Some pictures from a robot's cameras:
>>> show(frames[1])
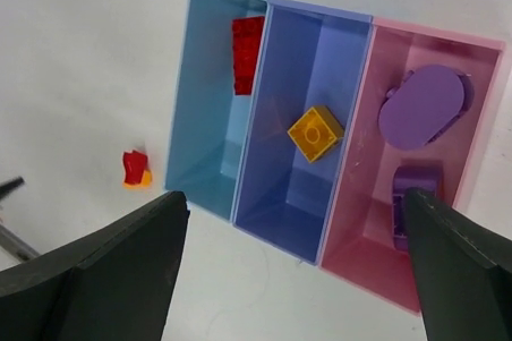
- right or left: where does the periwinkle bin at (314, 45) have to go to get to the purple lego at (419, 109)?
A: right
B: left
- A
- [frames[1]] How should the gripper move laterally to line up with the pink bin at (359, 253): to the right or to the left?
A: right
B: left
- A
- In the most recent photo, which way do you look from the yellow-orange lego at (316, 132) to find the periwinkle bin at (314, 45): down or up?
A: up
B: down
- A
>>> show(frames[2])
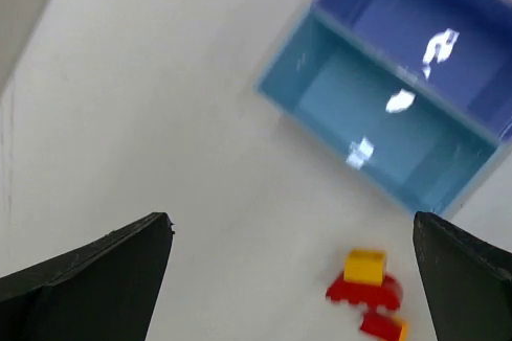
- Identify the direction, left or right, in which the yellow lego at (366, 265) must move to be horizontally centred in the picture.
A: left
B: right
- A
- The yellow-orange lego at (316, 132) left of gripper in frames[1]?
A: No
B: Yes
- A
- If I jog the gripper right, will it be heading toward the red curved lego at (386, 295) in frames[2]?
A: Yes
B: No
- A
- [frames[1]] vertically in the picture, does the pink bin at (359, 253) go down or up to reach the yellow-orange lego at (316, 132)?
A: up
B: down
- A
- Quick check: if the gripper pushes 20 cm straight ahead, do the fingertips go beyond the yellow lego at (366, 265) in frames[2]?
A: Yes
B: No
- A
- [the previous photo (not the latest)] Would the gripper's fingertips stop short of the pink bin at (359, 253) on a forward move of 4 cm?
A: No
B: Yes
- B
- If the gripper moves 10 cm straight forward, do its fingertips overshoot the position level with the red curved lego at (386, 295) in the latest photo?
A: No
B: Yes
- B
